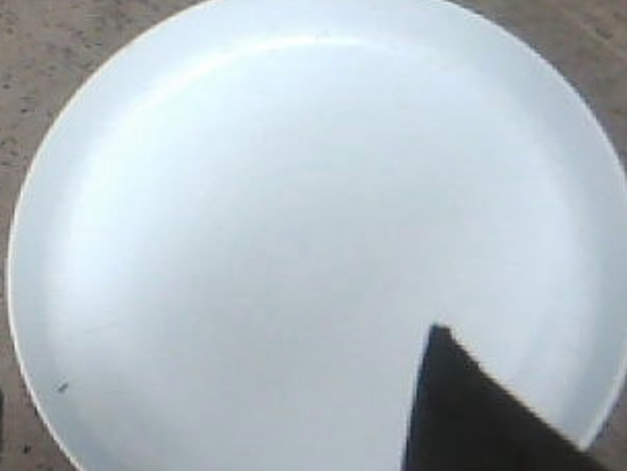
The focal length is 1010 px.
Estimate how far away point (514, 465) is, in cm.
9.2
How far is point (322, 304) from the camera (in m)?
0.309
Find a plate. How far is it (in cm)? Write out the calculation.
Pixel: (312, 170)
Edge pixels: (64, 449), (574, 90)
Size in the image = sqrt((574 - 64)^2 + (449 - 90)^2) = 624 px
Real size: about 18.5 cm
Distance = focal length * real size / size in the image = 1010 * 18.5 / 624 = 29.9 cm
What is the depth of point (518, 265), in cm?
30.6
